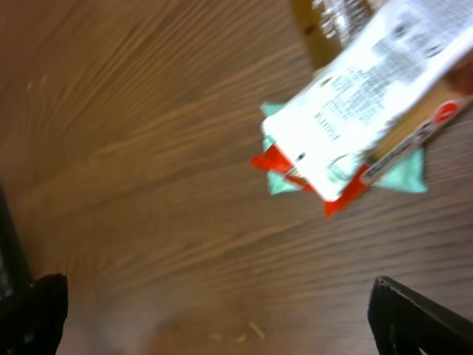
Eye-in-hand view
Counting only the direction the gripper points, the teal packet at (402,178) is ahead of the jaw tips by 15 cm.
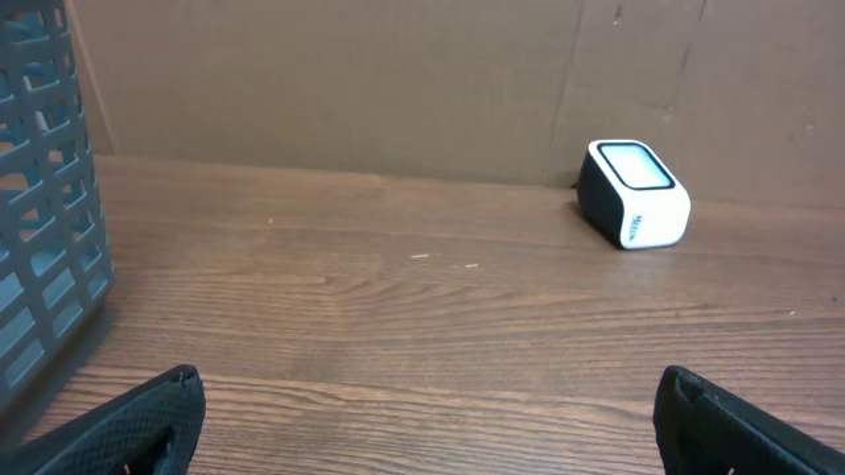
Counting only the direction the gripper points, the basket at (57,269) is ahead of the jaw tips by 15 cm.
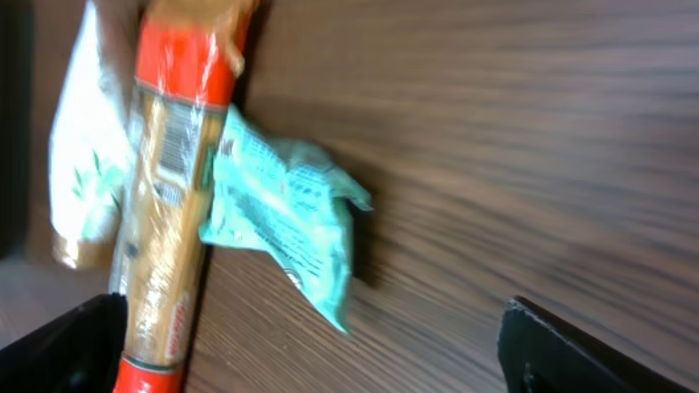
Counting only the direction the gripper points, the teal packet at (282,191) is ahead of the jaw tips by 10 cm.
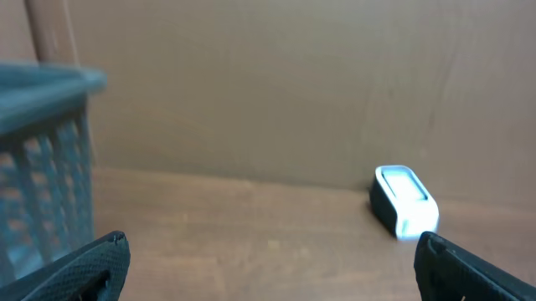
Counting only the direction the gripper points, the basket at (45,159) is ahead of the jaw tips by 12 cm.
